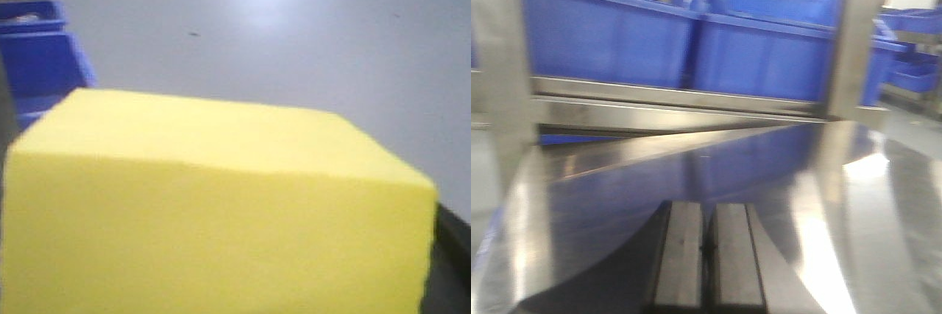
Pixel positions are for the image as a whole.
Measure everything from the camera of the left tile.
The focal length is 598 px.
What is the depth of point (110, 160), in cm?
7.3
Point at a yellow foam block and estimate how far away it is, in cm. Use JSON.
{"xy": [214, 216], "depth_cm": 7.7}
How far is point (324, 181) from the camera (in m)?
0.08
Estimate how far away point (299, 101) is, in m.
1.67
